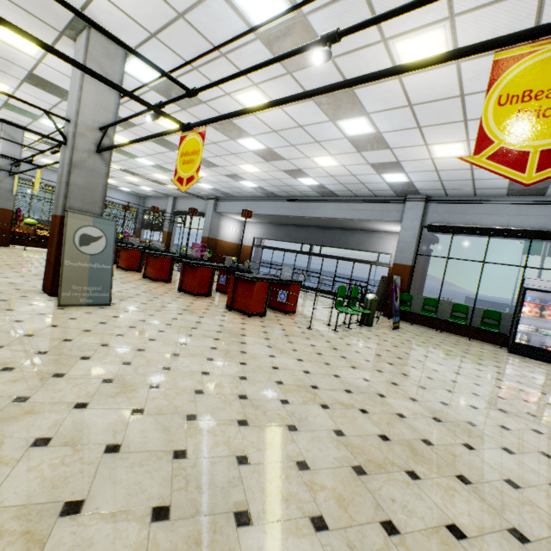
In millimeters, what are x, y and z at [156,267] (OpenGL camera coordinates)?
(-4017, 276, -9281)

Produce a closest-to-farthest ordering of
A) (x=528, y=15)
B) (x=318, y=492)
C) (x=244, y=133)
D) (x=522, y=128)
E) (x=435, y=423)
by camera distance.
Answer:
(x=522, y=128), (x=318, y=492), (x=435, y=423), (x=528, y=15), (x=244, y=133)

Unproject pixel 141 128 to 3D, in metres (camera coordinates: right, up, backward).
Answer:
(-4.50, 4.94, -9.27)

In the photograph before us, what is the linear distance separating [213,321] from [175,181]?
295 centimetres

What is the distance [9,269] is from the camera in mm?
7137

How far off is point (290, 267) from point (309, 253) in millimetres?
42000

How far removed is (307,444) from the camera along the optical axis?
89.4 inches

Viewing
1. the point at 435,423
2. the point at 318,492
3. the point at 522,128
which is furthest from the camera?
the point at 435,423

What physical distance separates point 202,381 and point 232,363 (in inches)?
26.6

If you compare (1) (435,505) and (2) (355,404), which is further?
(2) (355,404)

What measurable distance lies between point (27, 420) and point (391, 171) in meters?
10.1

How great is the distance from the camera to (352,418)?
2.81 metres

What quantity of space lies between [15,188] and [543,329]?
1832 cm

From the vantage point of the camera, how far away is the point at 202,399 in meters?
2.67

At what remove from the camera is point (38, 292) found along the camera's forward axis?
542cm

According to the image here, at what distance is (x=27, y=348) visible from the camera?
304 centimetres

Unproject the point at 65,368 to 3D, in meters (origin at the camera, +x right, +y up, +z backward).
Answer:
(-2.10, -0.94, -2.76)

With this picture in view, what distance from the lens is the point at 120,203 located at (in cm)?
2364

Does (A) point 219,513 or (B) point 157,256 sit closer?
(A) point 219,513

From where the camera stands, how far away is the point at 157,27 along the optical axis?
471 cm

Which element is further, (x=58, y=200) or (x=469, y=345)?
(x=469, y=345)

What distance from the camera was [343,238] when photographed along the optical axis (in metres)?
16.1

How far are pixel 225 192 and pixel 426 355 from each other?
14269 mm
